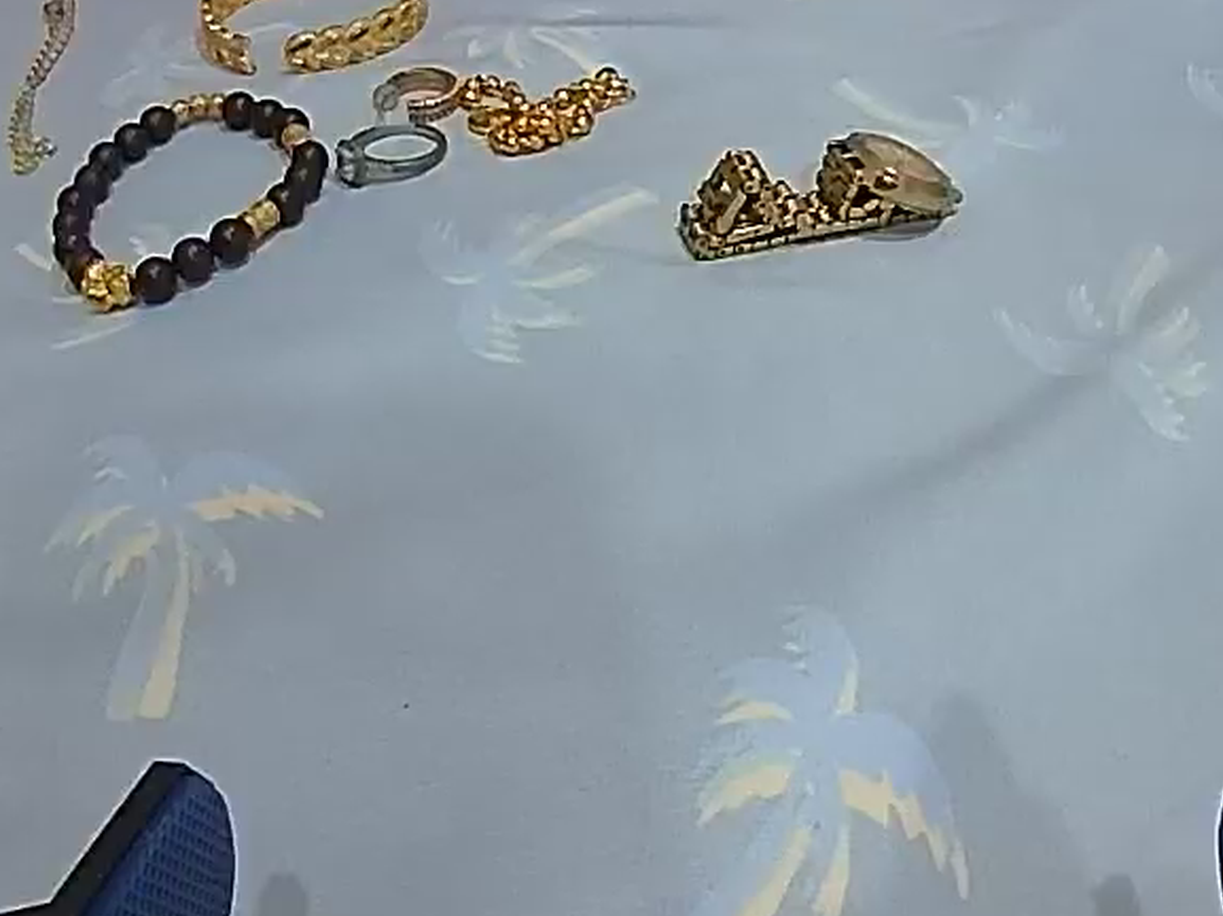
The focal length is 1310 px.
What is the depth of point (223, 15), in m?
0.308
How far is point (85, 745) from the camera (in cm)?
15.5
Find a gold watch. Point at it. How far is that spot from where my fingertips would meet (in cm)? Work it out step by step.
Where the fingertips would meet: pixel (742, 781), depth ≈ 12.9 cm
Gold watch: pixel (819, 200), depth ≈ 24.3 cm
Forward = object depth - fingertip depth = 24.3 - 12.9 = 11.4 cm
Right of the fingertips ≈ 1.5 cm
Down from the fingertips ≈ -7.8 cm
Straight-line distance = √(forward² + right² + down²) = √(11.4² + 1.5² + (-7.8)²) = 13.9 cm
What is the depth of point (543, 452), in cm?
19.9
